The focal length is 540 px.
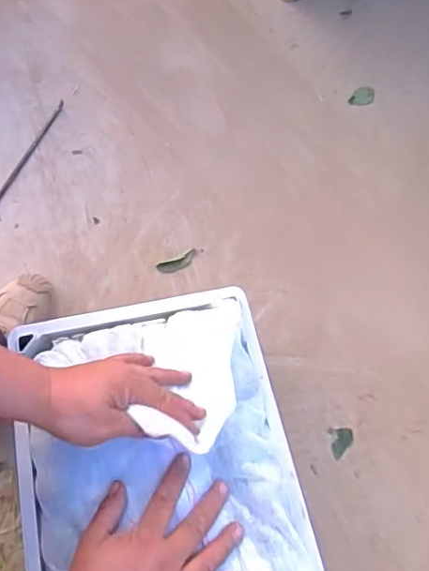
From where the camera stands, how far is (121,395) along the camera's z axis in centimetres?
51.7

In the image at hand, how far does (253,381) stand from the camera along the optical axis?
630 millimetres

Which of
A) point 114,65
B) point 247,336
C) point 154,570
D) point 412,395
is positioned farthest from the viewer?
point 114,65

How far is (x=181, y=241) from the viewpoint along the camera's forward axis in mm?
925

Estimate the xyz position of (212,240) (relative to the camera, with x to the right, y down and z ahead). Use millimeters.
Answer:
(-7, -83, 933)

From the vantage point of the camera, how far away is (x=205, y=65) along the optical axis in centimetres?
101.7

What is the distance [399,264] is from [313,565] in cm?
47.9

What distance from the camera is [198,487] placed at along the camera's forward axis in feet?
1.898

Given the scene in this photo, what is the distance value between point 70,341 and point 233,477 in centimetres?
22.4

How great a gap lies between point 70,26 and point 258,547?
36.41 inches

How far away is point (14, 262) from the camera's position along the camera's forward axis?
2.845ft

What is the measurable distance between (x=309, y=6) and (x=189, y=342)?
0.848 meters

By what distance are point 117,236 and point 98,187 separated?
9.6 centimetres

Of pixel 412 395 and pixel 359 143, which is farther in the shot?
pixel 359 143

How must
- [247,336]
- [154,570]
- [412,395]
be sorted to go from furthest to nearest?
1. [412,395]
2. [247,336]
3. [154,570]

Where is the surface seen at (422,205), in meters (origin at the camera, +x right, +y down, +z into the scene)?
(0.343, -0.142, 0.941)

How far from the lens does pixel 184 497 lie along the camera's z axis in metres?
0.571

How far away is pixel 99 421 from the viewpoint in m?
0.505

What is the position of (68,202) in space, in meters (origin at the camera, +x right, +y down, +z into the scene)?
(-0.251, -0.142, 0.887)

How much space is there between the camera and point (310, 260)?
0.916 meters

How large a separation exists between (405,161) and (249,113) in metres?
0.289

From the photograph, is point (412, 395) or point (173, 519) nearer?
point (173, 519)
